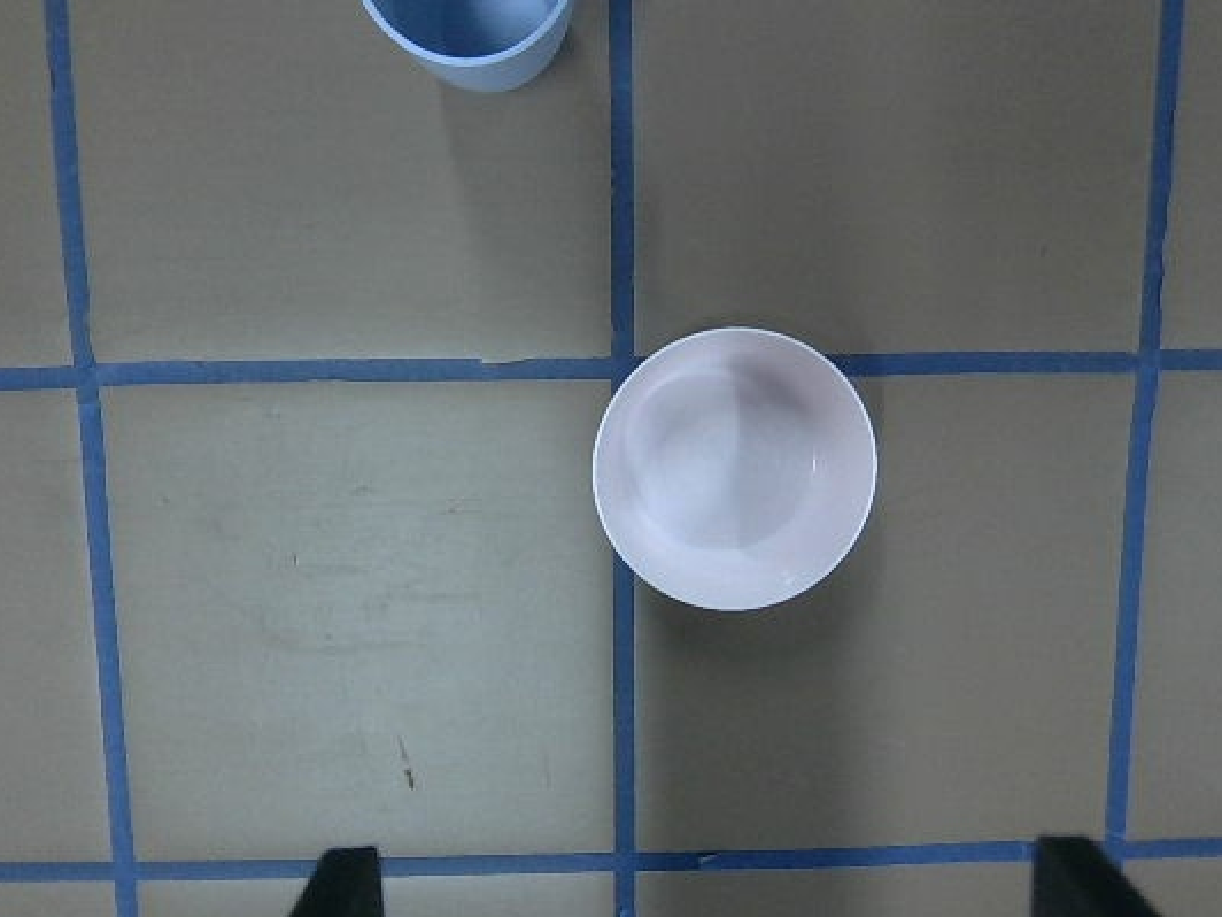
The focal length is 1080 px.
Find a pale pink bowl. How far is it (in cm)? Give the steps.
Position in the image: (736, 467)
Endpoints: (700, 608), (769, 331)
Size in pixels = sqrt((769 - 700)**2 + (608 - 331)**2) = 285 px
Physical size ~ 12.0 cm
Distance = focal length * physical size / size in pixels = 1080 * 12.0 / 285 = 45.5 cm
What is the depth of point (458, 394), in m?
0.476
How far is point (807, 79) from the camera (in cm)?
45.6
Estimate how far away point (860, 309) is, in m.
0.474
